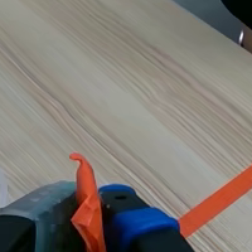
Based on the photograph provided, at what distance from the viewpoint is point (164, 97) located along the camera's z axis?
1.875 ft

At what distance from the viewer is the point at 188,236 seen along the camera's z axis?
1.480ft

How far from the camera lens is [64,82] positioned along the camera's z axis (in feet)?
1.976

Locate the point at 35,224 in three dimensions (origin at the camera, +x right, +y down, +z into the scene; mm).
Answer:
(-19, 20, 101)

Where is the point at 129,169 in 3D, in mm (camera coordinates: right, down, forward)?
(3, 45, 509)

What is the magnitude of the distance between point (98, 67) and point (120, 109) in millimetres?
75

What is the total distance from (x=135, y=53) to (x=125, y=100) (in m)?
0.079

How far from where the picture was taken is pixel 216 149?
517 millimetres

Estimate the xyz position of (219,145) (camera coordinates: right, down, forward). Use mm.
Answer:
(99, 21, 519)

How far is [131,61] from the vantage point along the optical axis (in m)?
0.617

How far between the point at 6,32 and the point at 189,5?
47.4 centimetres

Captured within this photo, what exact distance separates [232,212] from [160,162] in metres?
0.093

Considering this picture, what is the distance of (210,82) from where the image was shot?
582 mm

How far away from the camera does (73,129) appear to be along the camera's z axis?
0.551m

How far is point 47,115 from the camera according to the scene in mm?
569

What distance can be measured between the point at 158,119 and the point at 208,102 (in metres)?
0.061

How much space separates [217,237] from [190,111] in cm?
16.0

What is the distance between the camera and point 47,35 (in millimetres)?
661
